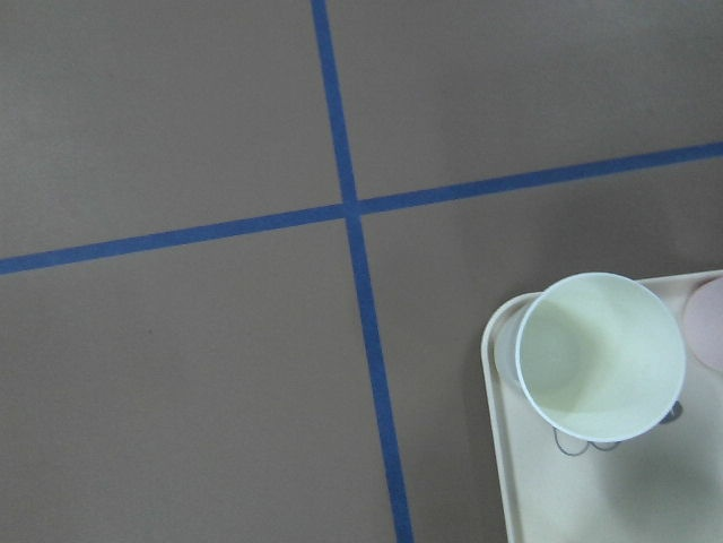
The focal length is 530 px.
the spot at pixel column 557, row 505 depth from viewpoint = 30.8 cm
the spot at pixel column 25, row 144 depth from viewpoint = 34.4 cm
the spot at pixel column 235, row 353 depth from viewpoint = 32.4 cm
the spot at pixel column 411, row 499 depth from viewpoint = 31.1 cm
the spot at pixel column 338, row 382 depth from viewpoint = 32.1 cm
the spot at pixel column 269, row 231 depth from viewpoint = 33.5 cm
